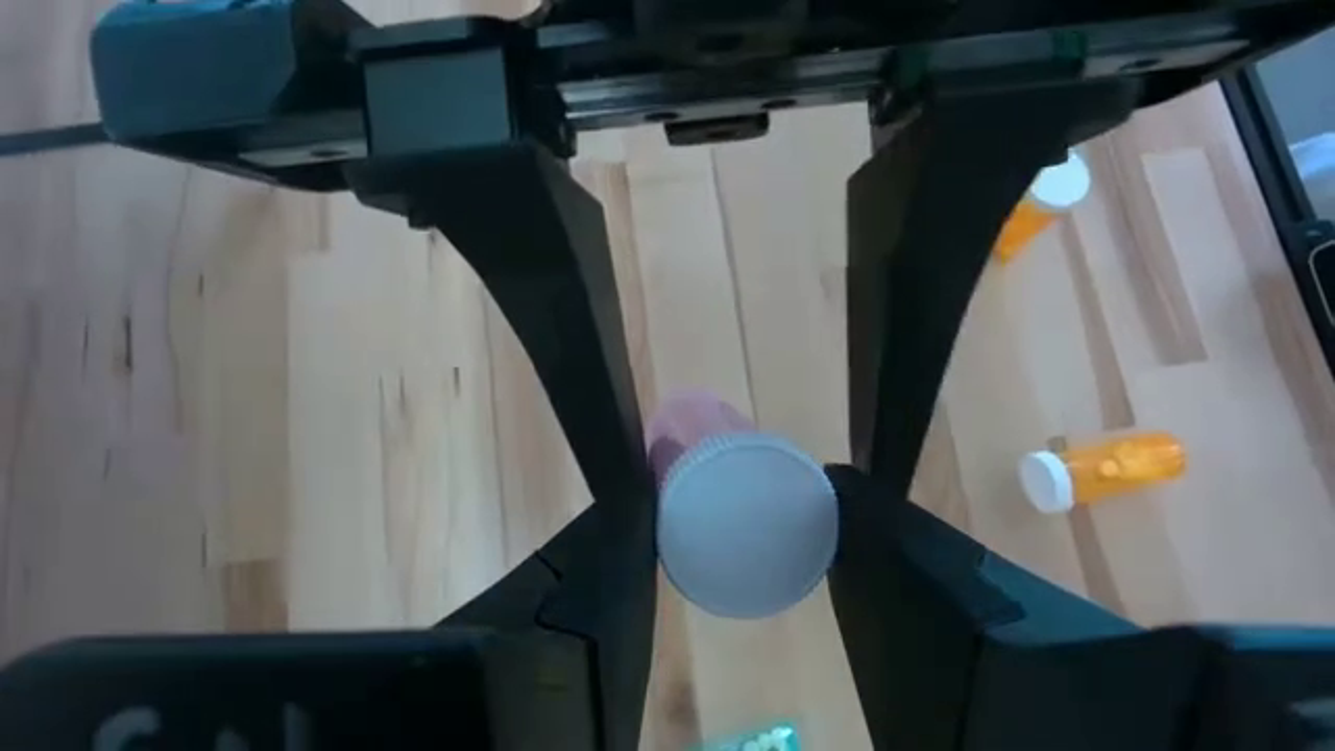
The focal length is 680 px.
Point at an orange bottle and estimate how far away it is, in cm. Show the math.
Pixel: (1091, 472)
Opposite edges: (1022, 487), (1184, 456)
Apparent size = √((1184 − 1022)² + (487 − 456)²) = 165 px
Actual size ≈ 6.9 cm
Distance = focal length × actual size ÷ apparent size = 680 × 6.9 ÷ 165 = 28.4 cm
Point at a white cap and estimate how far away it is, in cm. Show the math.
Pixel: (747, 507)
Opposite edges: (747, 432), (747, 616)
Apparent size = 616 − 432 = 184 px
Actual size ≈ 2.6 cm
Distance = focal length × actual size ÷ apparent size = 680 × 2.6 ÷ 184 = 9.6 cm
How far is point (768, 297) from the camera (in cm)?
33.2
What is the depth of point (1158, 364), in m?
0.321
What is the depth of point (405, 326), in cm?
33.1
